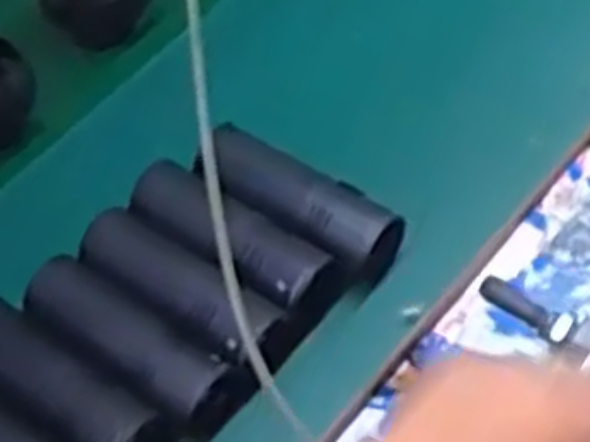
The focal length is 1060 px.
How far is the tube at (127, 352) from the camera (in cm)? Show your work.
Endpoints: (40, 269), (231, 417)
Physical span ≈ 16.5 cm
Apparent span = √((231 - 40)² + (417 - 269)²) = 242 px
Depth = focal length × physical span / apparent span = 1060 × 16.5 / 242 = 72.3 cm
